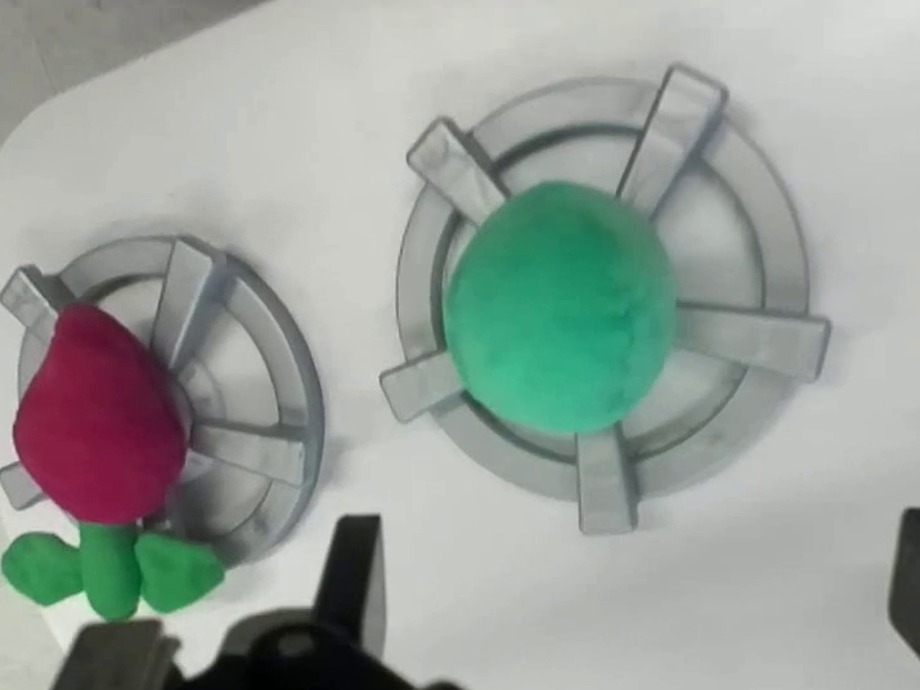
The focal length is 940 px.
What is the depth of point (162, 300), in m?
0.353
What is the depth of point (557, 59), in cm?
30.8
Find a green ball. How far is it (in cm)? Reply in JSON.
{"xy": [561, 281], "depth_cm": 25.1}
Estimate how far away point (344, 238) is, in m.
0.344
